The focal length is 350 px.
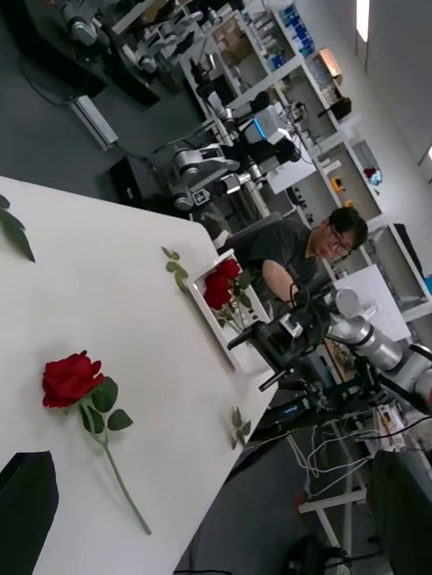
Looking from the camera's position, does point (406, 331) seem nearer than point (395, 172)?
Yes

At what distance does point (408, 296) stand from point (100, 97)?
495.3cm

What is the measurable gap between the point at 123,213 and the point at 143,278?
0.641 ft

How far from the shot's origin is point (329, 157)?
18.157 ft

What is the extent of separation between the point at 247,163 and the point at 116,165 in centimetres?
95.9

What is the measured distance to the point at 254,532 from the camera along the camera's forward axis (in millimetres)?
2130

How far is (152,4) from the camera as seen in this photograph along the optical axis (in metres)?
3.541

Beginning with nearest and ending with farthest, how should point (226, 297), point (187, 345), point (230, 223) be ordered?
point (187, 345)
point (226, 297)
point (230, 223)

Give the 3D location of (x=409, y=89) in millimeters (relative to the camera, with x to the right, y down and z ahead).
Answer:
(2717, -2774, 4862)

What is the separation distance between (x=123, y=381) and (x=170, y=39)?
400.8 centimetres

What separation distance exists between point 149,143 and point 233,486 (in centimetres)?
309.9

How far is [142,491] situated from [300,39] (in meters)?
6.559

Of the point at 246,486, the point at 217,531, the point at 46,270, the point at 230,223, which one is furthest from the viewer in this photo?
the point at 230,223

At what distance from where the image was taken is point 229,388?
40.11 inches

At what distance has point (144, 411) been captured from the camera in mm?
670

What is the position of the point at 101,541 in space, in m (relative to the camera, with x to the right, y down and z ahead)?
(-0.154, 0.349, 0.478)

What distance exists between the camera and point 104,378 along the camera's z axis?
0.585 meters

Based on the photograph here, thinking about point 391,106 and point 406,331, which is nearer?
point 406,331

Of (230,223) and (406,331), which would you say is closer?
(406,331)

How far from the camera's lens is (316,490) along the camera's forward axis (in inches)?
126.63

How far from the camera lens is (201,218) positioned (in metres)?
3.745

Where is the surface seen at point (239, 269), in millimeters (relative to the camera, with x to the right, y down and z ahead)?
(89, -61, 1220)

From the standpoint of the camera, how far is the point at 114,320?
713 millimetres
